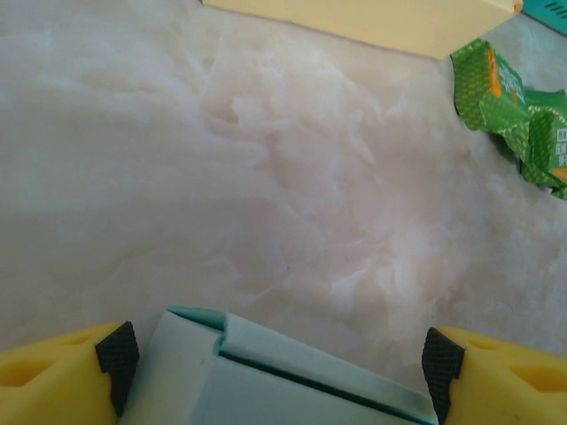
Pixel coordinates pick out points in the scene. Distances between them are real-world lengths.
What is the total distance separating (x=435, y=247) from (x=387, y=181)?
0.147ft

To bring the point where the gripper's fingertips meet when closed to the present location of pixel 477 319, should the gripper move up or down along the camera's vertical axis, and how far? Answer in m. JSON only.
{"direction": "down", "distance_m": 0.022}

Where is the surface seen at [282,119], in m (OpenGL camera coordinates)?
(0.002, 0.038, -0.137)

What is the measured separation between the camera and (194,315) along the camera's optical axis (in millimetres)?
97

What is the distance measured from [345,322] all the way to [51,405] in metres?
0.104

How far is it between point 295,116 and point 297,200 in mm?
35

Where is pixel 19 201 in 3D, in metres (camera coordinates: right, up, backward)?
(-0.066, 0.004, -0.089)

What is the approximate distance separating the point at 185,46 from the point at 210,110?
0.077 ft

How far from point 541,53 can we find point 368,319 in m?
0.293

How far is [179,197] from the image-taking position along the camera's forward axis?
4.38 inches

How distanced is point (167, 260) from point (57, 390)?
0.158ft

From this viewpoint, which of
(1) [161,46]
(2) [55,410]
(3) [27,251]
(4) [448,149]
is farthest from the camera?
(4) [448,149]

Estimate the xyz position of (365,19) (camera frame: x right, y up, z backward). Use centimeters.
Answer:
(3.8, 8.5, -15.0)

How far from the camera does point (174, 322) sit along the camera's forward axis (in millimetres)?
95

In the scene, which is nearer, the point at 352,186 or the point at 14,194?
the point at 14,194

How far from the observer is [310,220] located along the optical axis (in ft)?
0.450

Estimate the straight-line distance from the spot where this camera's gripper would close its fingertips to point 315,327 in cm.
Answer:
4.1

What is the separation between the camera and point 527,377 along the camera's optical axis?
7.0cm

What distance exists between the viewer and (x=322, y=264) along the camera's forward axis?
0.137m

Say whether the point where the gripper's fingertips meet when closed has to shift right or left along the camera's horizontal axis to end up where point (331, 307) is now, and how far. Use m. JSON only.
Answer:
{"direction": "right", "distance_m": 0.020}

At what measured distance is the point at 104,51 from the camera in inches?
4.14

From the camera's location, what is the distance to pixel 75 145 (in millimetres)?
97

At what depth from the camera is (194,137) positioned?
11.7cm

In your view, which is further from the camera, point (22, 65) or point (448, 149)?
point (448, 149)

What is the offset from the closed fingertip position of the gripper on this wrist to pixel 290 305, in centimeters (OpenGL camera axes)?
(0.4, 0.1, -3.3)

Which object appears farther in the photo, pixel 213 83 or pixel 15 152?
pixel 213 83

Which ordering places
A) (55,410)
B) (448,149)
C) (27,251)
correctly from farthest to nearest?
(448,149), (27,251), (55,410)
